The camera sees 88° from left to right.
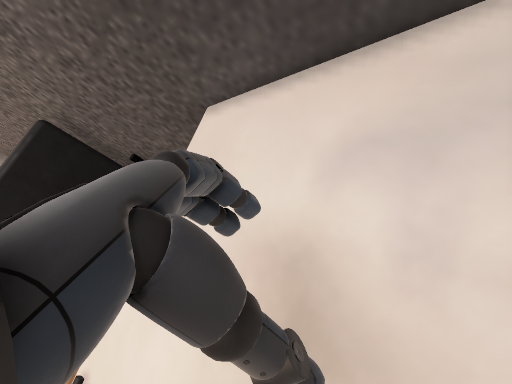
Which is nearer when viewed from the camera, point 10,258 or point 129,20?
point 10,258

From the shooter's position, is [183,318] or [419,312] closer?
[183,318]

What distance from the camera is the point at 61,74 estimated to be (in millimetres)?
581

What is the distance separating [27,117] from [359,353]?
3.669 feet

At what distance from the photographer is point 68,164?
2.558 ft

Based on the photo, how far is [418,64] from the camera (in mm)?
261

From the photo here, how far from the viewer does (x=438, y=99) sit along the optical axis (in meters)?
0.23

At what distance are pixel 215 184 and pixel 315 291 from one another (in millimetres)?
126

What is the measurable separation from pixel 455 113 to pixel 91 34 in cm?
53.3

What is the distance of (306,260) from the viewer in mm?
229

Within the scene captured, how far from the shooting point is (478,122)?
0.20 m

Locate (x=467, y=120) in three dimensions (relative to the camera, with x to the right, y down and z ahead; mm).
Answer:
(163, -55, 205)

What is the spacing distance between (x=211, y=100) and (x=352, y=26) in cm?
27.7

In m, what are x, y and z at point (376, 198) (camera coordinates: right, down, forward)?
(0.099, 0.005, 0.219)

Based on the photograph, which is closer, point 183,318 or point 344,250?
point 183,318

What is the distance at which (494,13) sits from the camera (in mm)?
238

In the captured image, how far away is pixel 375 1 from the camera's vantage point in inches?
10.98

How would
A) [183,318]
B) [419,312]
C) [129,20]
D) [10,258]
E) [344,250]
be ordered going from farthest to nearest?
[129,20] → [344,250] → [419,312] → [183,318] → [10,258]

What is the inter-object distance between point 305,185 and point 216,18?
25.7 centimetres

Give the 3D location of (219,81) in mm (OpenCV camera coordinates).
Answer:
(-62, -188, 453)

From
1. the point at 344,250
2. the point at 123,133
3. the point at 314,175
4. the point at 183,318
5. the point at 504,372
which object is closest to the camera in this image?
the point at 183,318

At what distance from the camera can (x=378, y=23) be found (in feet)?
0.97

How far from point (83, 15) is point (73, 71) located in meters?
0.18
